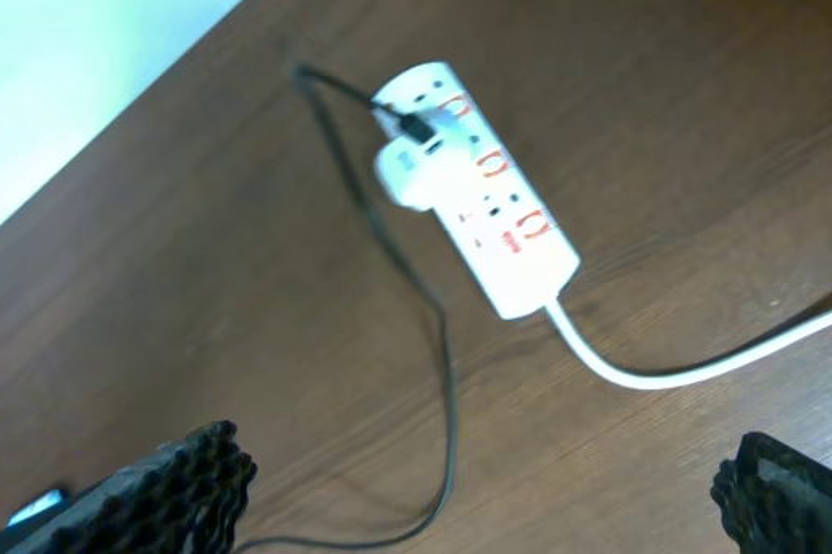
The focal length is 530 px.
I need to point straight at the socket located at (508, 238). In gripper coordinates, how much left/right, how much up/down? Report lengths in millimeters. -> Right 10 mm, down 68 mm
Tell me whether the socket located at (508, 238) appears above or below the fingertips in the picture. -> Above
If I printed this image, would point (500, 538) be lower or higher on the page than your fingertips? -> Lower
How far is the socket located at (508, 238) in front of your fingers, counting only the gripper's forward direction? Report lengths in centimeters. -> 27.4 cm
